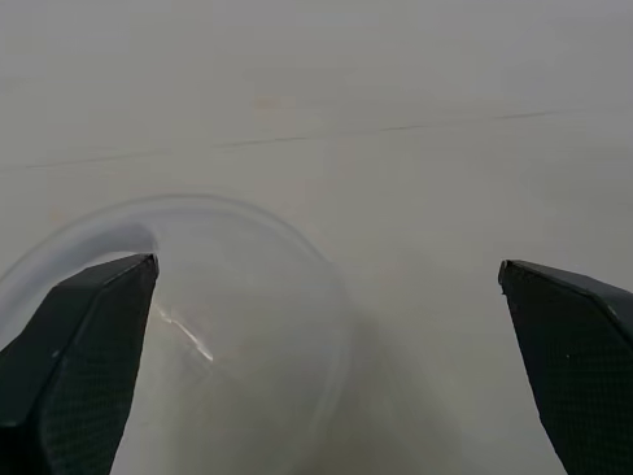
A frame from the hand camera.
I want to know how far the point at column 206, row 353 is from the camera.
(a) 24.2 centimeters (b) 13.6 centimeters
b
Could you estimate how far the point at column 215, row 358 is from the camera?
(a) 3.1 centimeters (b) 6.4 centimeters (c) 28.4 centimeters (d) 13.5 centimeters
d
the point at column 536, row 365 further than 3.9 centimeters from cam
(a) Yes (b) No
a
